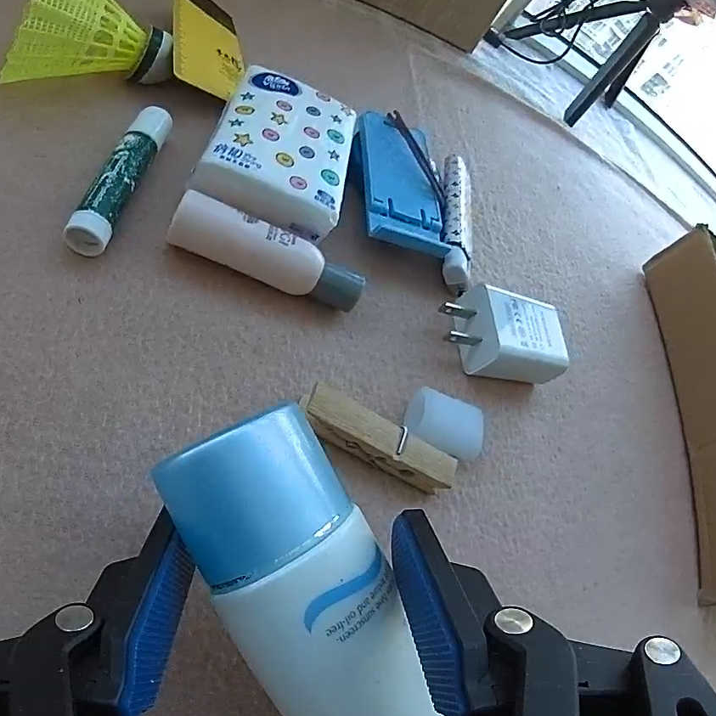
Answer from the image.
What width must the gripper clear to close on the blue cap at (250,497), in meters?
0.034

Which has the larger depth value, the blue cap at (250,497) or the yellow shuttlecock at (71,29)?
yellow shuttlecock

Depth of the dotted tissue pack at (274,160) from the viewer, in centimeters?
17.4

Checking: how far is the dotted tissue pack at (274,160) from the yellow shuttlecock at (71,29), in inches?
3.9

